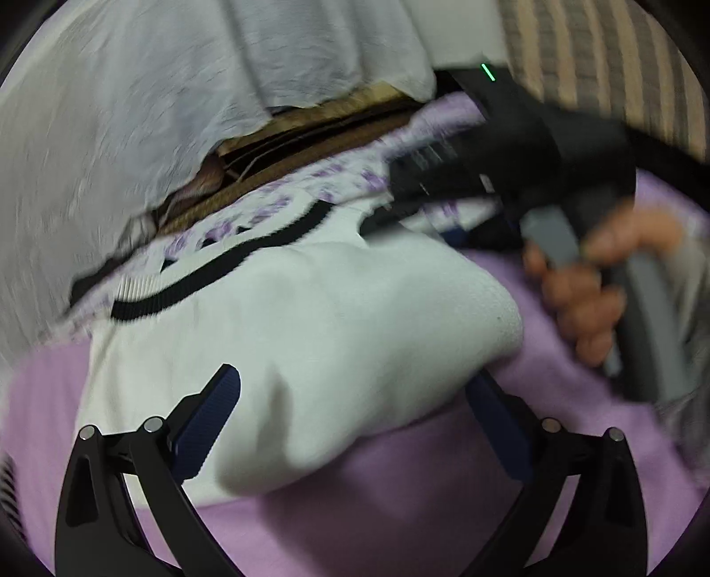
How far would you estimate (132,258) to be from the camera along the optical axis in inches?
15.79

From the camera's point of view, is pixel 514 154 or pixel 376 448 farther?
pixel 376 448

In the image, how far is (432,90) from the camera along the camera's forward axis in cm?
51.7

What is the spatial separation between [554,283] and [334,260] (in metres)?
0.14

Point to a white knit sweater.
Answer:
(310, 320)

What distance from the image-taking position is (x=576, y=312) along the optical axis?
0.337 feet

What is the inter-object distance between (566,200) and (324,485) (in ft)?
0.60

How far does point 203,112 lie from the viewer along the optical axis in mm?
349

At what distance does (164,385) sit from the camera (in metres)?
0.16

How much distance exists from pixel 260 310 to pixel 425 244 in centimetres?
12.0

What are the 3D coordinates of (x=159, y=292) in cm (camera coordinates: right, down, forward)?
(-19.6, 0.1, 22.8)

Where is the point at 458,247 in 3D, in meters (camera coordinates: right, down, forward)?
(0.084, -0.034, 0.201)

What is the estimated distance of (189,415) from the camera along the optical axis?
0.239 ft

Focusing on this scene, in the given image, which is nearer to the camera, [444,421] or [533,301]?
[444,421]

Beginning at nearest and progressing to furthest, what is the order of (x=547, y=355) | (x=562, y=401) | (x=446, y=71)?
(x=562, y=401)
(x=547, y=355)
(x=446, y=71)

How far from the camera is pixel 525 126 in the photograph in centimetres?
8.3

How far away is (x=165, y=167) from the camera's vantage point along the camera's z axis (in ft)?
1.22

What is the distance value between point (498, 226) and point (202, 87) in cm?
49.7

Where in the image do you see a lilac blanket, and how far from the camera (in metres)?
(399,510), 0.092 metres
